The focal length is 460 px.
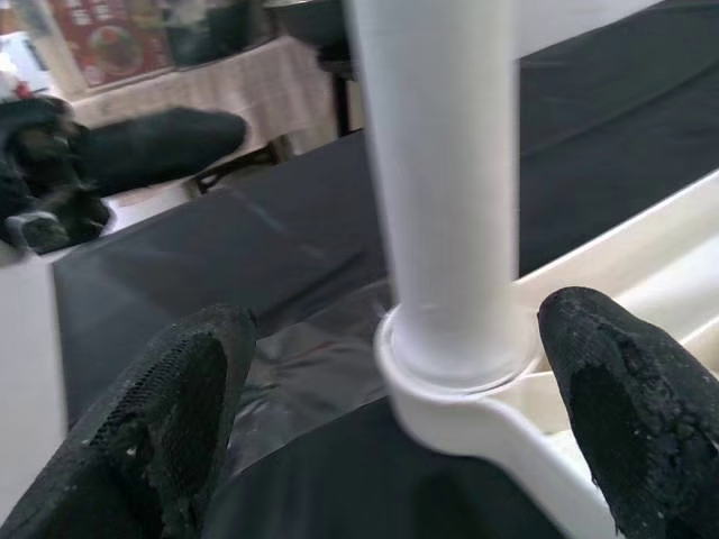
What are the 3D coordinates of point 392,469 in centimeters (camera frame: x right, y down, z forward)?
(1.2, 8.1, 17.9)

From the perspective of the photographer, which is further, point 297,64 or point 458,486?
point 297,64

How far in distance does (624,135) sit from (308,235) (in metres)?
0.251

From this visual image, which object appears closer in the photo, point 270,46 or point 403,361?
point 403,361

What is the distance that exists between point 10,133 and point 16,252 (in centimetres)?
4.6

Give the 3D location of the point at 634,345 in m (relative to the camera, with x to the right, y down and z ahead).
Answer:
(0.042, 0.012, 0.070)

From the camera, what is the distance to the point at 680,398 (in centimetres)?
6.2

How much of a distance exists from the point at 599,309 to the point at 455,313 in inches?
3.23

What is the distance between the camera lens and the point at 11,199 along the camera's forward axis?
0.564ft

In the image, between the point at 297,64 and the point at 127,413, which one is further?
the point at 297,64

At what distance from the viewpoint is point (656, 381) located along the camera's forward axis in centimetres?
6.6

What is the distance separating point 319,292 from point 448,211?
151 mm

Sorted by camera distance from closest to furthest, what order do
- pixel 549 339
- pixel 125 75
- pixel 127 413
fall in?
1. pixel 127 413
2. pixel 549 339
3. pixel 125 75

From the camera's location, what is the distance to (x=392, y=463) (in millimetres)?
181

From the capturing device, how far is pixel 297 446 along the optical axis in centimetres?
19.7

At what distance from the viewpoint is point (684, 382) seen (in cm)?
6.4

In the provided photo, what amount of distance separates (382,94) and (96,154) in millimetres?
126

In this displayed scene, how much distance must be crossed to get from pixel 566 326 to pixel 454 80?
0.235 ft

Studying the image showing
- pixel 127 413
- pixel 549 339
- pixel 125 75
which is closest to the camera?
pixel 127 413

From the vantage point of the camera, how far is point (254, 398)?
0.732 feet

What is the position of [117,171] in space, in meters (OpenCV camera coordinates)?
(-0.101, -0.039, 0.187)

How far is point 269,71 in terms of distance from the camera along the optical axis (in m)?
0.917

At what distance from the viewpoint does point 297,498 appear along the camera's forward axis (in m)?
0.178
